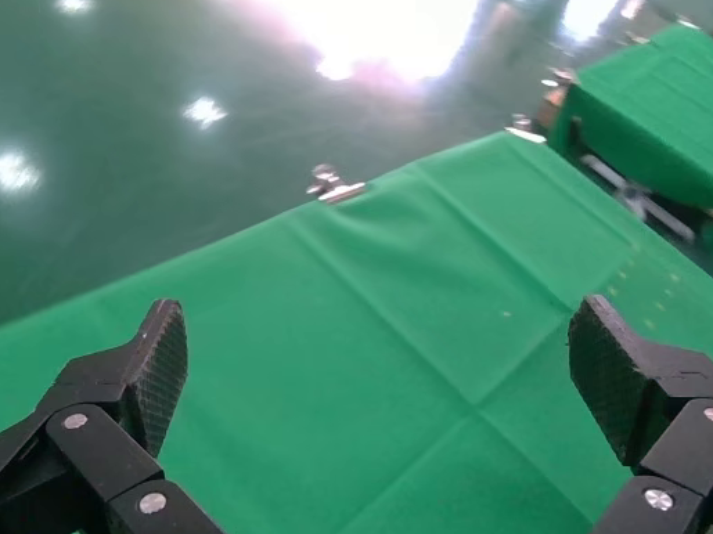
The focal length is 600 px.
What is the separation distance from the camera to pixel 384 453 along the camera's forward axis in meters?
0.583

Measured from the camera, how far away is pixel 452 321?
73.5 cm

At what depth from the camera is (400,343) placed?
67.9 centimetres

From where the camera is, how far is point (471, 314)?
2.491 feet

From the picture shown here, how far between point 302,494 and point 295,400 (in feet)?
0.298

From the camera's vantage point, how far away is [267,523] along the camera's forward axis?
0.496 meters

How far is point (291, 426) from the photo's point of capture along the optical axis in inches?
22.03

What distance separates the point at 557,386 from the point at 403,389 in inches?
8.80

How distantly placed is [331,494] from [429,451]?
122 millimetres

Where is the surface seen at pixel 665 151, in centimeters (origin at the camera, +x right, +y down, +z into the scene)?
(80.9, -30.3, 160.6)

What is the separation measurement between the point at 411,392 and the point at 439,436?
0.054m

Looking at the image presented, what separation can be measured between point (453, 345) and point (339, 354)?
152 mm

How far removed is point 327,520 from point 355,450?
75mm

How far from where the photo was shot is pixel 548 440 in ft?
2.239

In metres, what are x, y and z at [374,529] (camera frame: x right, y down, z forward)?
(0.016, 0.235, 0.531)

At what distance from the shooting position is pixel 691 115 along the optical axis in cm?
176.6

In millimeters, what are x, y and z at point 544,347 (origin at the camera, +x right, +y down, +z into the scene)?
(242, 105, 778)

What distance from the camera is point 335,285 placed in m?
0.689
